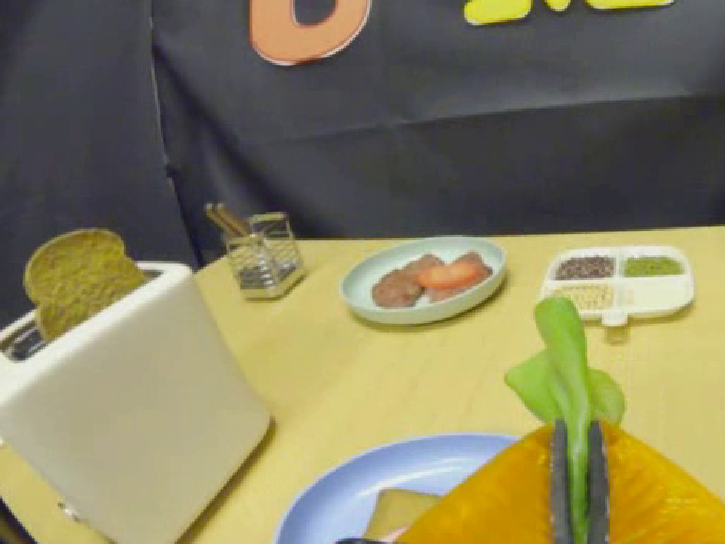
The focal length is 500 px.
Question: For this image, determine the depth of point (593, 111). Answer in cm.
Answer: In this image, the depth of point (593, 111) is roughly 67.6 cm.

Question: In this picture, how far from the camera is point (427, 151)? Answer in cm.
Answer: The distance between the lens and point (427, 151) is 83.9 cm.

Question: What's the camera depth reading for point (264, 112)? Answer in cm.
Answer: Looking through the camera, point (264, 112) is about 94.7 cm away.

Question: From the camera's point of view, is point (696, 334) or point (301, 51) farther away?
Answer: Between point (301, 51) and point (696, 334), the greater distance from the camera belongs to point (301, 51).

